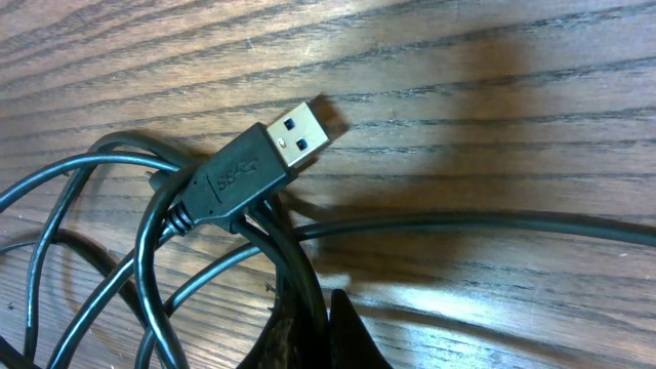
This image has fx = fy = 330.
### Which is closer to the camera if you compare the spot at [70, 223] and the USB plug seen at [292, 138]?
USB plug seen at [292, 138]

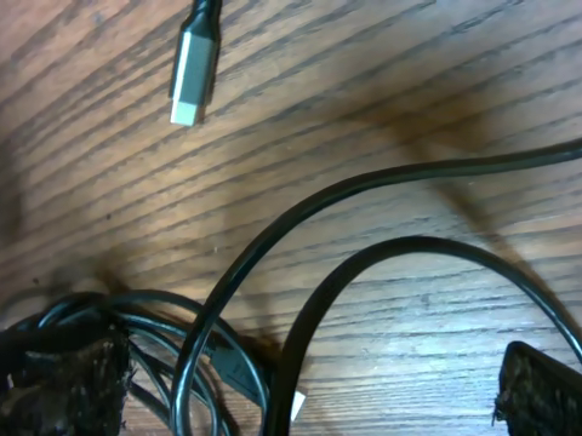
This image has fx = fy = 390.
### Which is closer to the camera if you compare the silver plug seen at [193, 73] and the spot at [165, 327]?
silver plug seen at [193, 73]

